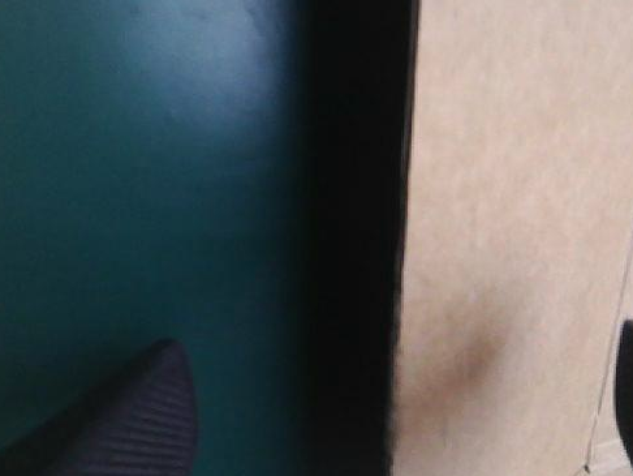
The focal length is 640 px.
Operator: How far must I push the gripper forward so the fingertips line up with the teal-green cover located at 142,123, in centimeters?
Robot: Roughly 1.7 centimeters.
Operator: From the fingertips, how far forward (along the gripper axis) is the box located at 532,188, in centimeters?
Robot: 1.6 centimeters from the fingertips.
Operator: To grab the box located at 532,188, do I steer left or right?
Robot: Right, I think.
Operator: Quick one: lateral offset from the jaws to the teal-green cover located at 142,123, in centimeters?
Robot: Should be 4.8 centimeters to the left.
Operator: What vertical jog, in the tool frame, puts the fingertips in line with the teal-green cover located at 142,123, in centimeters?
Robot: It's 4.4 centimeters up in the gripper's frame.
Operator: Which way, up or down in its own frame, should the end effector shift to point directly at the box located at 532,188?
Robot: Go up.
